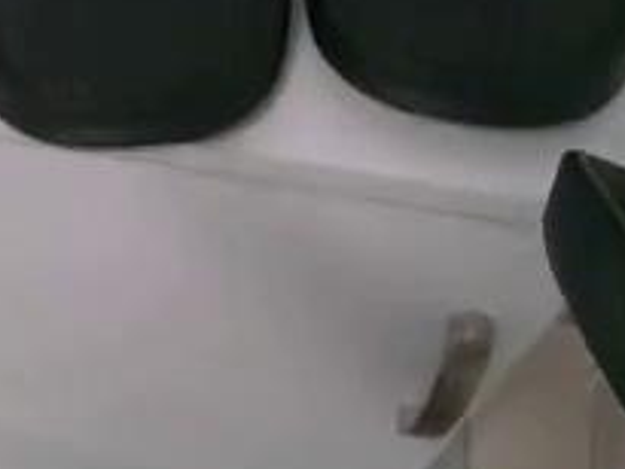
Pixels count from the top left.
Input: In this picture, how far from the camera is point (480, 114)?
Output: 0.256 m
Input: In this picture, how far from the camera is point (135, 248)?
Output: 0.304 m
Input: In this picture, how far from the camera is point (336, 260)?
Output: 0.294 m
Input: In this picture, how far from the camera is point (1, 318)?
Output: 0.382 m
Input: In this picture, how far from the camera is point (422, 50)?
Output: 0.259 m
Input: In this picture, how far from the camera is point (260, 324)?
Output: 0.350 m
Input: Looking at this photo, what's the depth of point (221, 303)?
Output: 0.334 m
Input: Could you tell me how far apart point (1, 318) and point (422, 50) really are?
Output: 0.208 m
